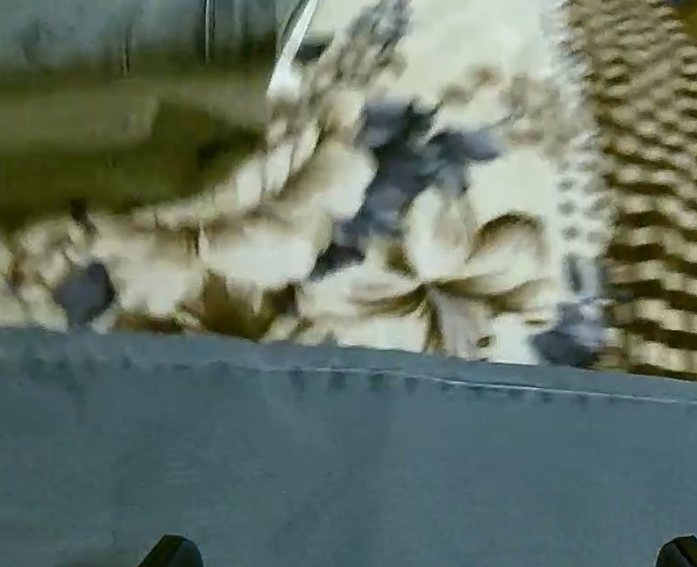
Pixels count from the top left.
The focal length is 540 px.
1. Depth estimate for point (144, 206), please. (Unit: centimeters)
17.3
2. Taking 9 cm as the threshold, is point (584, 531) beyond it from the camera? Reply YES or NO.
YES.
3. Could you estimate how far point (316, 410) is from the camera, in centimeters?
15.4
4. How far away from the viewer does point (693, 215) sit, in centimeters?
19.2
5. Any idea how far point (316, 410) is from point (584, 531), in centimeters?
9.4
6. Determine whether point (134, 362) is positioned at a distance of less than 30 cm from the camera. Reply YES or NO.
YES.
